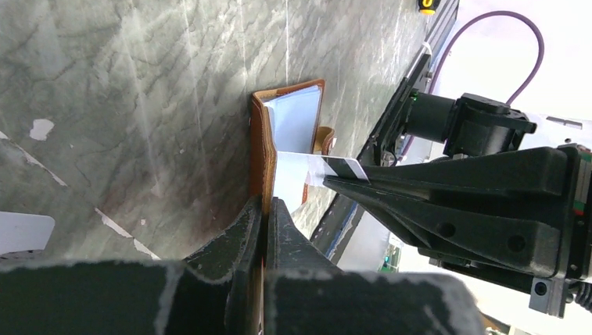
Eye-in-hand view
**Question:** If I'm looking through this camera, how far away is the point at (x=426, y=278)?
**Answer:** 3.4 cm.

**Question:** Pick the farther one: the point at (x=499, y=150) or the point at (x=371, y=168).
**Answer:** The point at (x=499, y=150).

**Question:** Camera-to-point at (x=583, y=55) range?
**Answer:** 58.8 cm.

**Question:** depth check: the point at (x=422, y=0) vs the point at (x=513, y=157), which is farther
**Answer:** The point at (x=422, y=0).

